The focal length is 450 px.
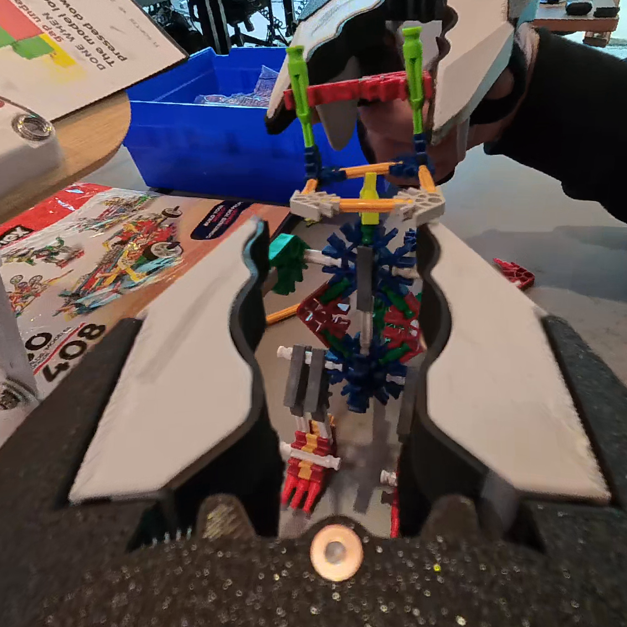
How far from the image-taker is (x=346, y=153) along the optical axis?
382mm

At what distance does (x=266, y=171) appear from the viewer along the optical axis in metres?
0.428

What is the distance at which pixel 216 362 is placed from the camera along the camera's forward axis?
0.276 feet

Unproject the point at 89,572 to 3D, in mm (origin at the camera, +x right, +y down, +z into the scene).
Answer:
(-26, 30, 59)

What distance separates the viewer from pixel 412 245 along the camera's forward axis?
6.41 inches

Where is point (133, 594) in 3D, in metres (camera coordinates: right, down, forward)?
(-0.019, 0.029, 0.053)

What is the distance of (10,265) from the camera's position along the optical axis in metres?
0.407

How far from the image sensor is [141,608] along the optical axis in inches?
2.05

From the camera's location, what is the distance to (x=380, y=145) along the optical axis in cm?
24.5

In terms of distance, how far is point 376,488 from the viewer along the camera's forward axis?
9.28 inches

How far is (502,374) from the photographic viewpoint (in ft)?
0.257
